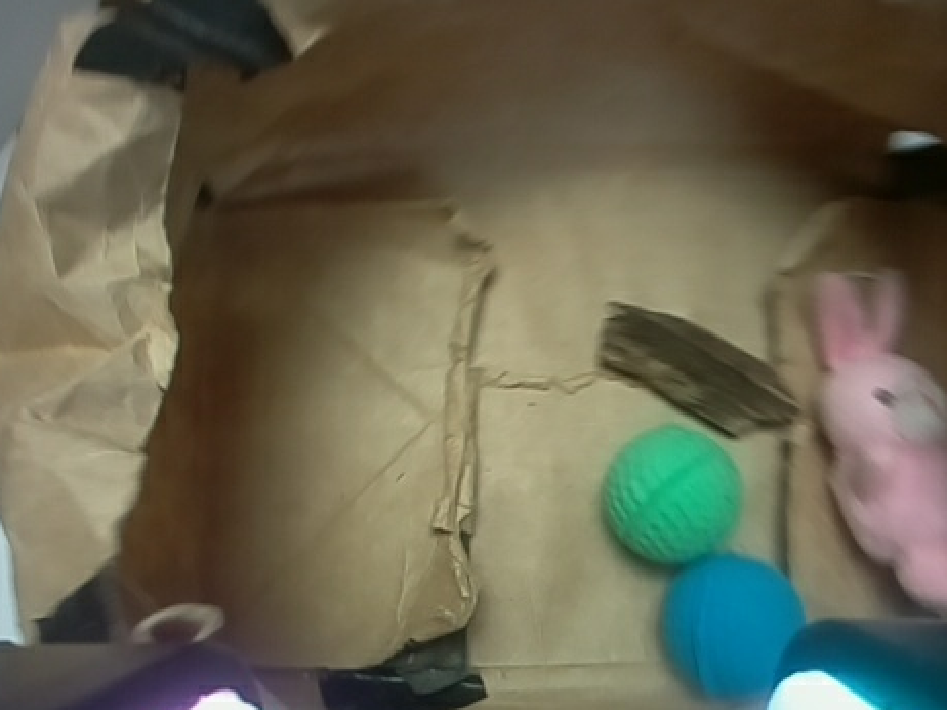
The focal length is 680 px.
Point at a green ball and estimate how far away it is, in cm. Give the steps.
Location: (673, 497)
Endpoints: (622, 547), (721, 448)
Apparent size = √((721 − 622)² + (547 − 448)²) = 140 px
Physical size ≈ 4.0 cm
Distance from the camera = focal length × physical size / apparent size = 680 × 4.0 / 140 = 19.4 cm
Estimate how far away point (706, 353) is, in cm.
20.7
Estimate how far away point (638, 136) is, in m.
0.227
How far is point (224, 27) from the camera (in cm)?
12.5
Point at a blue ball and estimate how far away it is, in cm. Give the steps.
Location: (728, 626)
Endpoints: (691, 687), (759, 561)
Apparent size = √((759 − 691)² + (687 − 561)²) = 143 px
Physical size ≈ 4.1 cm
Distance from the camera = focal length × physical size / apparent size = 680 × 4.1 / 143 = 19.5 cm
